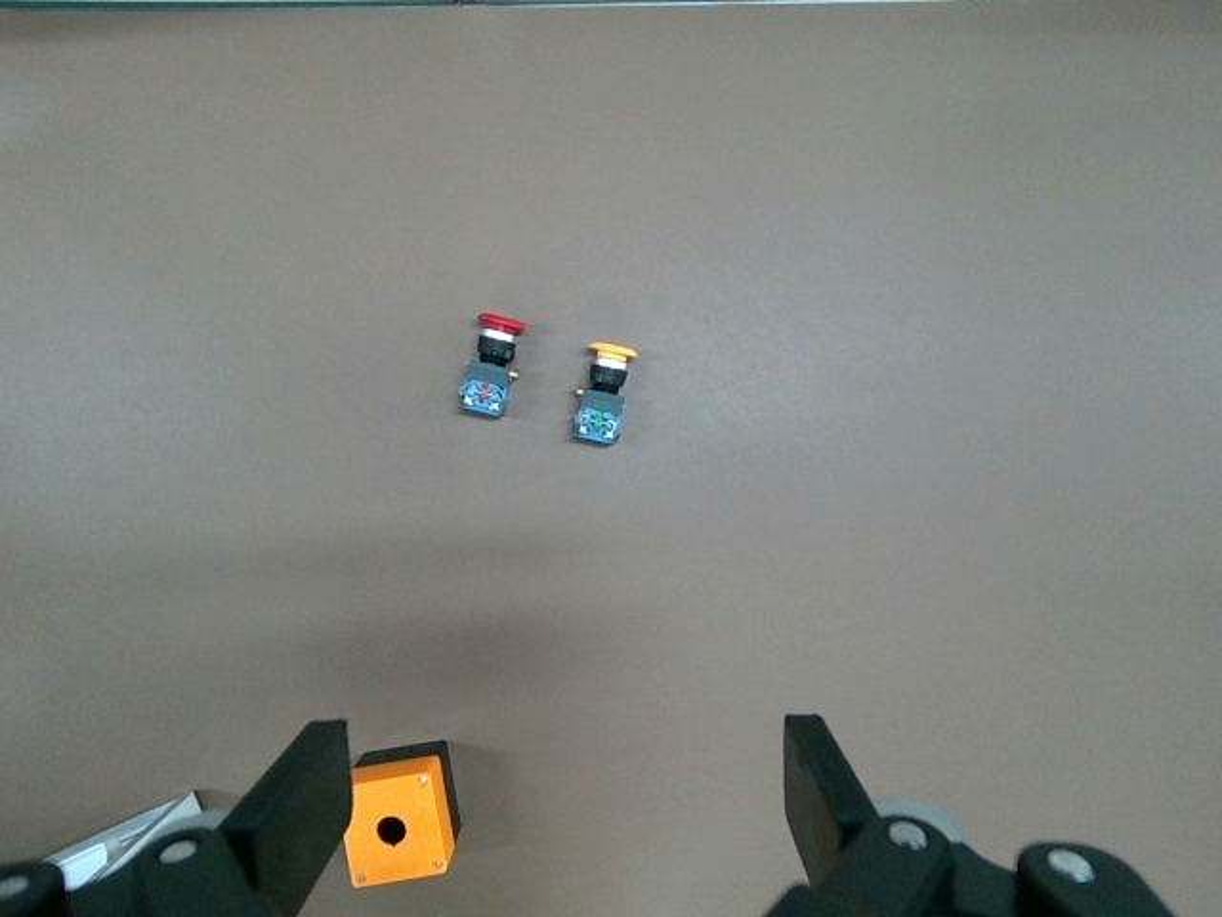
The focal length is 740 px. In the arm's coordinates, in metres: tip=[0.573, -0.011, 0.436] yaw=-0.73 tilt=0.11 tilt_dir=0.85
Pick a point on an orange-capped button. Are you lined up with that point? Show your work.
Orange-capped button: at (606, 390)
Where the gripper would land: (598, 529)
Offset right in the picture: about 0.008 m
Offset up in the picture: about 0.111 m
Picture right, in the arm's axes = (cos(yaw), sin(yaw)) = (cos(-0.73), sin(-0.73)) = (0.745, -0.667)
Picture up, in the arm's axes = (-sin(yaw), cos(yaw)) = (0.667, 0.745)
Move = offset right * picture right + offset up * picture up = 0.008 * (0.745, -0.667) + 0.111 * (0.667, 0.745) = (0.080, 0.077) m
New position = tip + move = (0.573, -0.011) + (0.080, 0.077) = (0.653, 0.066) m
Distance to move = sqrt(0.080^2 + 0.077^2) = 0.111 m
Lined up (within 0.02 m)? 0.111 >= 0.02, so no
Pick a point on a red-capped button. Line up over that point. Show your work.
Red-capped button: at (493, 363)
Where the gripper would land: (598, 529)
Offset right in the picture: about -0.080 m
Offset up in the picture: about 0.133 m
Picture right, in the arm's axes = (cos(yaw), sin(yaw)) = (cos(-0.73), sin(-0.73)) = (0.745, -0.667)
Picture up, in the arm's axes = (-sin(yaw), cos(yaw)) = (0.667, 0.745)
Move = offset right * picture right + offset up * picture up = -0.080 * (0.745, -0.667) + 0.133 * (0.667, 0.745) = (0.029, 0.152) m
New position = tip + move = (0.573, -0.011) + (0.029, 0.152) = (0.602, 0.141) m
Distance to move = sqrt(0.029^2 + 0.152^2) = 0.155 m
Lined up already (within 0.02 m)? 0.155 >= 0.02, so no
